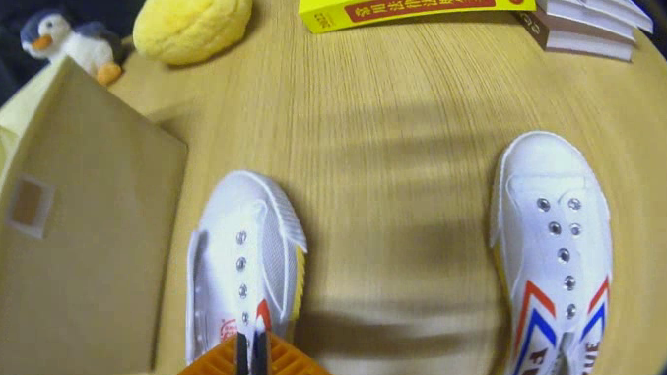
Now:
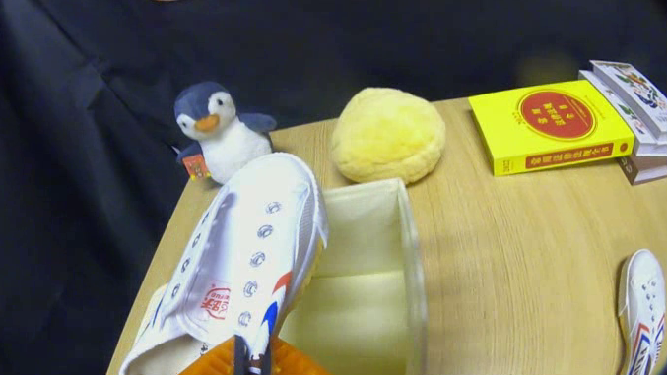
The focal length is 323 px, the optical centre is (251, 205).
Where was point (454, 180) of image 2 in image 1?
[265, 44]
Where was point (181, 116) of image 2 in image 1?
[24, 43]
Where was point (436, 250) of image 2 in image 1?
[219, 122]
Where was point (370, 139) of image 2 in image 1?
[148, 19]
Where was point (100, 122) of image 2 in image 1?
[6, 61]
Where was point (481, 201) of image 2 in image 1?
[285, 61]
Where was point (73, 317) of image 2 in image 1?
hidden
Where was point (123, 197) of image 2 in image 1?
hidden
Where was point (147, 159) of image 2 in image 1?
hidden
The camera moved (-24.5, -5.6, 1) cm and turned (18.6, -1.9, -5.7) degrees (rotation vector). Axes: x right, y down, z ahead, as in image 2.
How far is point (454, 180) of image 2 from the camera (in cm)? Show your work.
Same point in image 1: (265, 44)
Lens distortion: too large to triangulate
Depth by eye ≈ 39.9 cm
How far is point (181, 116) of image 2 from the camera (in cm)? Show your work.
Same point in image 1: (24, 43)
Lens distortion: too large to triangulate
Depth by eye ≈ 47.7 cm
